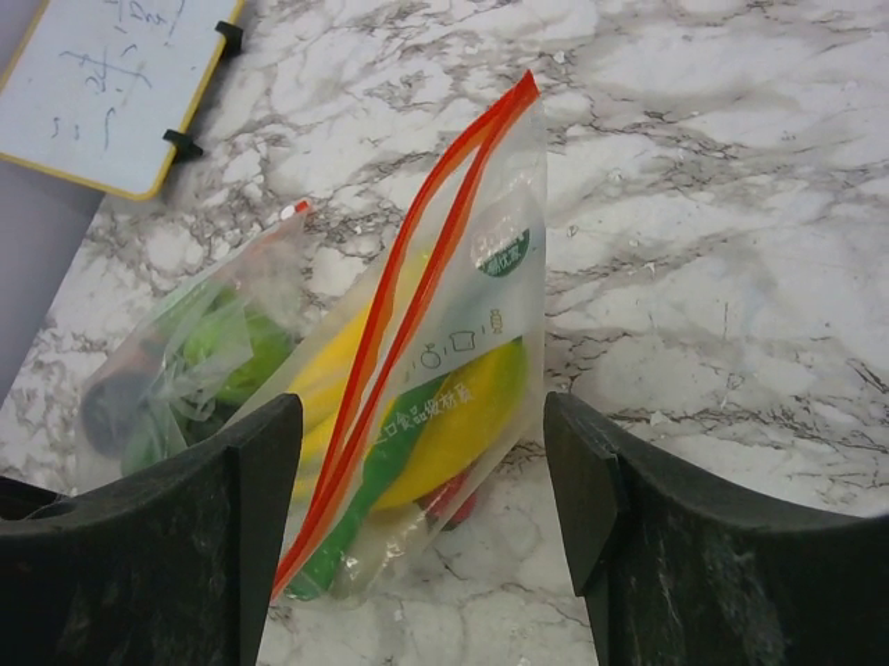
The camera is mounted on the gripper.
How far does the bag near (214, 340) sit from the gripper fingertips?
about 25.7 cm

